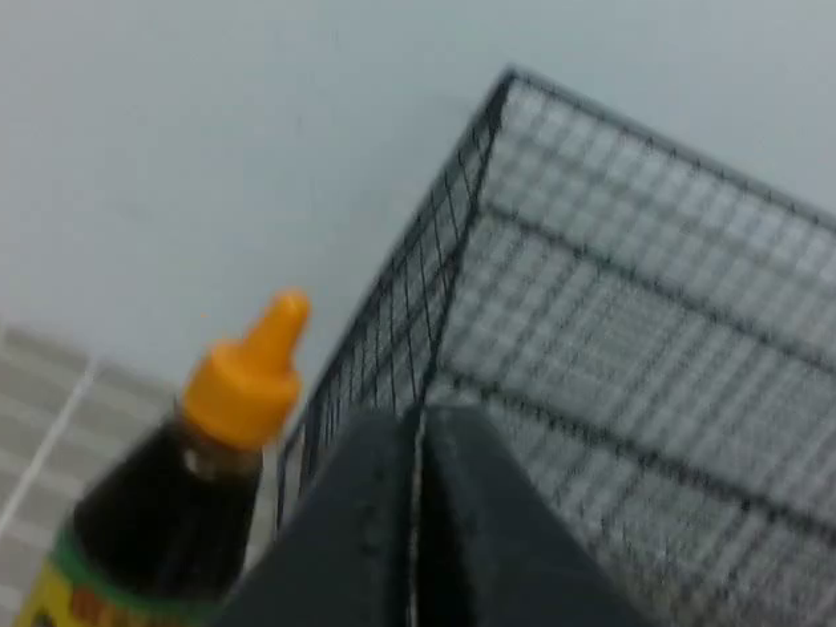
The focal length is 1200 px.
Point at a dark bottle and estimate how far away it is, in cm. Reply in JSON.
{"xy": [146, 555], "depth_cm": 35.3}
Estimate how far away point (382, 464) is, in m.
0.100
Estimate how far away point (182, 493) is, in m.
0.352
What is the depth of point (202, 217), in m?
0.598
